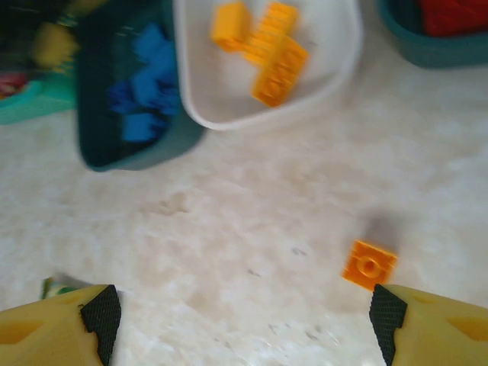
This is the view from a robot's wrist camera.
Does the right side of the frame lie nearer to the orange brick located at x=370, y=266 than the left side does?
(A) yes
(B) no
A
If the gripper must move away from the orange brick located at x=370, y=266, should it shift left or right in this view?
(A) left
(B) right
A
